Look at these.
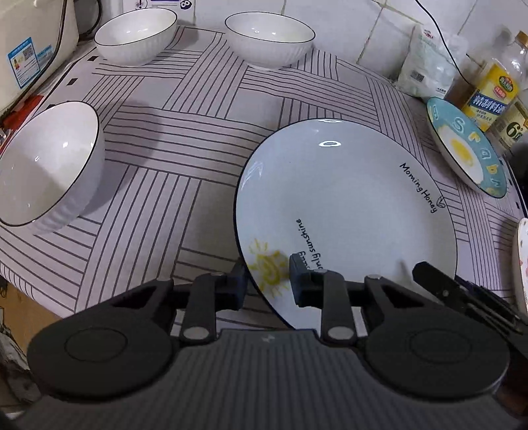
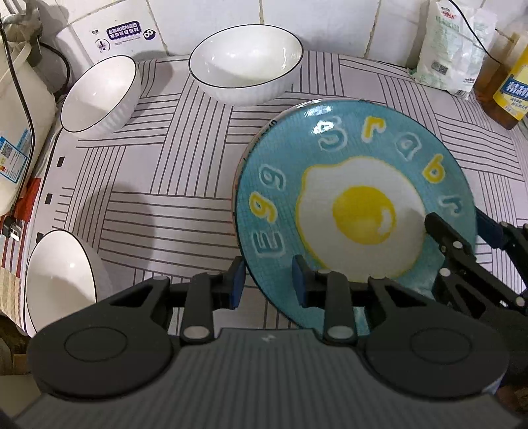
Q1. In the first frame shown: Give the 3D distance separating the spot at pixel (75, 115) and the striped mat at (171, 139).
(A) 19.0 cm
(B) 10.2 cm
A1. B

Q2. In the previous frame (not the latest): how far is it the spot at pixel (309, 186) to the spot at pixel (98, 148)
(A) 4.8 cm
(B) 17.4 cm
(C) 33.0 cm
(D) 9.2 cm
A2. B

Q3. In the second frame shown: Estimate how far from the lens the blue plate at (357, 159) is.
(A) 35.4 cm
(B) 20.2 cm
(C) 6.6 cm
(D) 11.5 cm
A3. B

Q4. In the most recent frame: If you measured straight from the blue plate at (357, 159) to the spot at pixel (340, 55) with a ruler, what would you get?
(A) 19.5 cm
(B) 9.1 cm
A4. A

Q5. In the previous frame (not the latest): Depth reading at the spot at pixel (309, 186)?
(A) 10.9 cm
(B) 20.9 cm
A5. B

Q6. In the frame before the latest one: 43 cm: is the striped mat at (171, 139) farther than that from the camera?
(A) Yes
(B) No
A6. B

